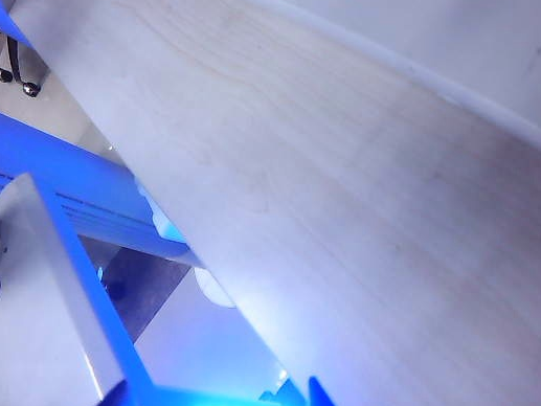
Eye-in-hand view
> please estimate depth for the spot at pixel (238, 269)
Use a full sentence.
The distance from the camera to the spot at pixel (238, 269) is 0.29 m.
> Measure the spot at pixel (266, 339) to the spot at pixel (525, 71), straight line. Use a full sentence.
The actual distance between the spot at pixel (266, 339) and the spot at pixel (525, 71) is close to 0.18 m.
> Distance, the spot at pixel (1, 96) to the spot at pixel (227, 258)? Use a full sentence.
As the crow flies, the spot at pixel (1, 96) to the spot at pixel (227, 258) is 2.90 m.
> Where along the depth axis is the spot at pixel (266, 339), counting from the camera? Use a full sentence.
The spot at pixel (266, 339) has a depth from the camera of 0.27 m.
> How far is the spot at pixel (227, 258) from me, looking through this camera? Use a full sentence.
In camera coordinates, the spot at pixel (227, 258) has a depth of 0.30 m.
> Answer this for the image: the spot at pixel (37, 363) closer to the camera than the spot at pixel (378, 320)?
No.
> how about the spot at pixel (525, 71), is it farther than 0.1 m from the camera
Yes.
> What's the depth of the spot at pixel (1, 96) in this frame? Tell me briefly.
The depth of the spot at pixel (1, 96) is 2.70 m.
